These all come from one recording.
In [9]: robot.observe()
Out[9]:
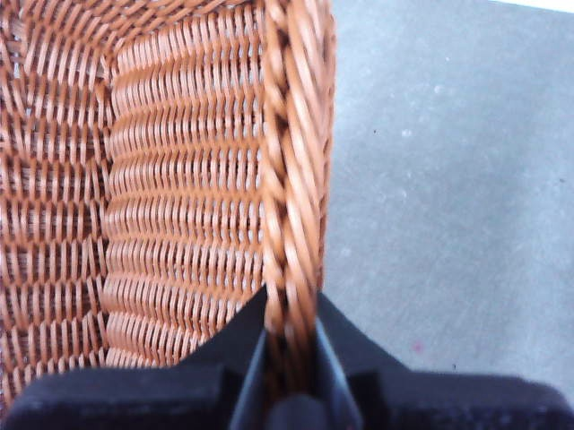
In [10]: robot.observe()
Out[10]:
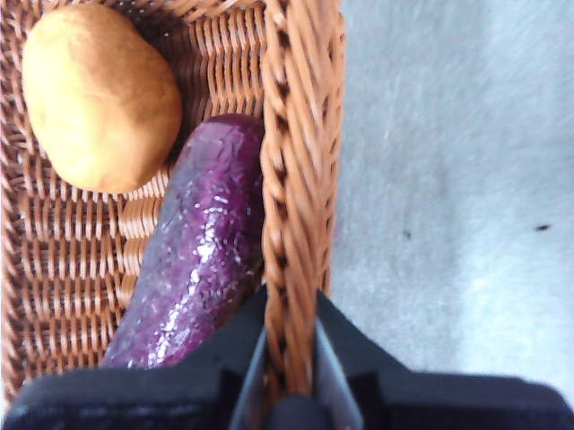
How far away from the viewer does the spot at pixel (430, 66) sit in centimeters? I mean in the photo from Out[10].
It's about 19 cm away.
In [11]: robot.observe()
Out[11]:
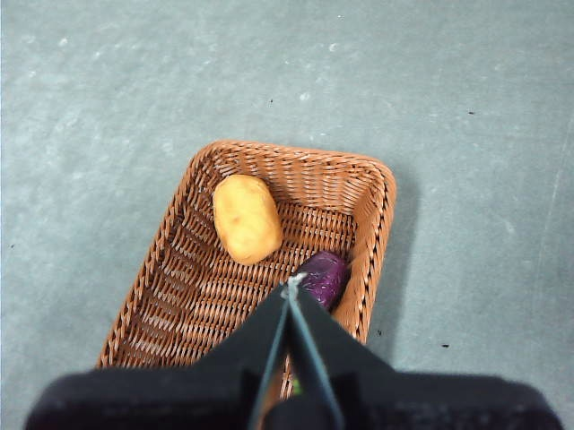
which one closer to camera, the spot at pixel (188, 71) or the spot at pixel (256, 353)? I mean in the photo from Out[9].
Pretty sure it's the spot at pixel (256, 353).
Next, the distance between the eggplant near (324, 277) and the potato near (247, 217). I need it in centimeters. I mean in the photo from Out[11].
That's roughly 8 cm.
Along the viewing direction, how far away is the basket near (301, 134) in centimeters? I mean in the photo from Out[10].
The depth is 10 cm.
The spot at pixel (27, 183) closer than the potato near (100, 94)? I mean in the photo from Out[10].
No
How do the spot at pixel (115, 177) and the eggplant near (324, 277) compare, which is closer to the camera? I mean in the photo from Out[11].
The eggplant near (324, 277) is nearer the lens.
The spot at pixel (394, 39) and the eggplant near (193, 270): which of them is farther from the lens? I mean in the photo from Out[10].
The spot at pixel (394, 39) is further.
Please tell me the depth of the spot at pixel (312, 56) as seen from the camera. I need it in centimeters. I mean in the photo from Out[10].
It's 10 cm away.
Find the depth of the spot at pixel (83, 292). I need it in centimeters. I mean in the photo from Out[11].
That's 41 cm.
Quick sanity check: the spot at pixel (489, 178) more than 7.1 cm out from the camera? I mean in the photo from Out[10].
Yes
